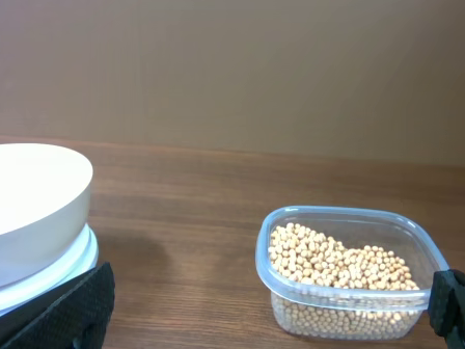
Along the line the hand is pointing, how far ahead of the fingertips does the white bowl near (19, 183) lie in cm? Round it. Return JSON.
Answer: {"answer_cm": 23}
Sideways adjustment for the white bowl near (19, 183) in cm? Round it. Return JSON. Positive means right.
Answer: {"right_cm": -27}
